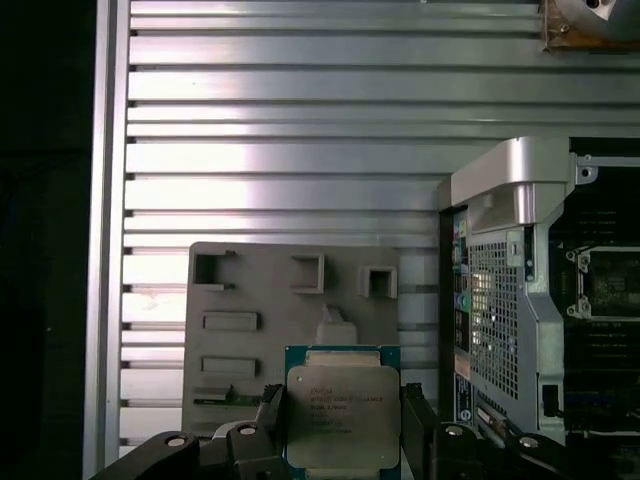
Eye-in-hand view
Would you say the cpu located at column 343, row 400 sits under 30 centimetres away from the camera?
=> Yes.
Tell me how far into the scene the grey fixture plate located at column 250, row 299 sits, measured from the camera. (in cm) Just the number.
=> 40.9
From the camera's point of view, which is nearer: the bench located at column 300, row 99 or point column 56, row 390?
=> bench located at column 300, row 99
